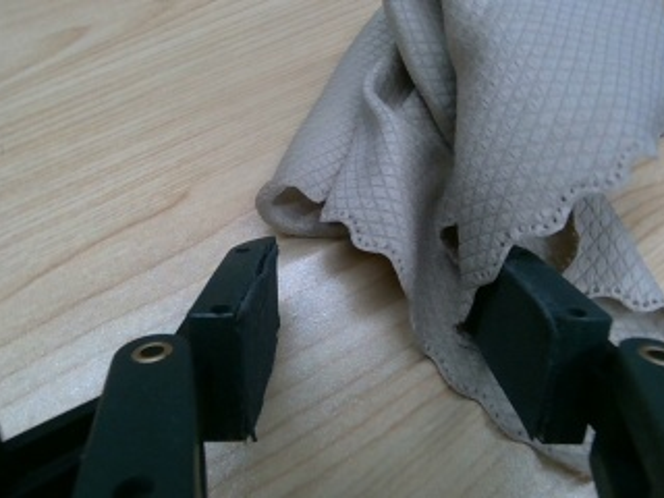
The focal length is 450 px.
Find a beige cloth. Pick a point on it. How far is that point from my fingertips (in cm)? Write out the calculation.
Where the fingertips would meet: pixel (370, 279), depth ≈ 11.4 cm
Beige cloth: pixel (492, 111), depth ≈ 8.3 cm
Forward = object depth - fingertip depth = 8.3 - 11.4 = -3.1 cm
Right of the fingertips ≈ 2.0 cm
Down from the fingertips ≈ -3.3 cm
Distance = sqrt(forward^2 + right^2 + down^2) = sqrt((-3.1)^2 + 2.0^2 + (-3.3)^2) = 4.9 cm
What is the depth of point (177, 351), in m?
0.066
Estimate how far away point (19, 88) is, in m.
0.152
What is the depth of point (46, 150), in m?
0.137
